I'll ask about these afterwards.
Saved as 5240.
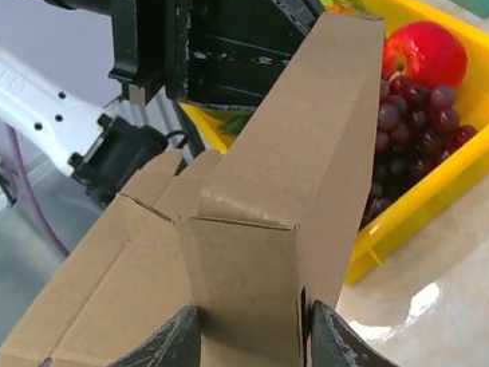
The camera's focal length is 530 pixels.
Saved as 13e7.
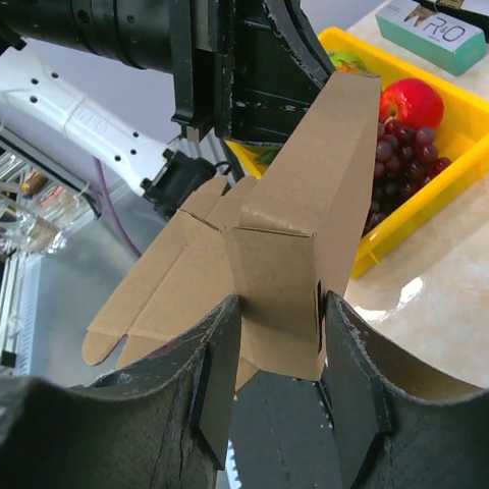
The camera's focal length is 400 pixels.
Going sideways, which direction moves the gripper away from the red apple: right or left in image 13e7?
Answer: Left.
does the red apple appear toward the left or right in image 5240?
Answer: Right.
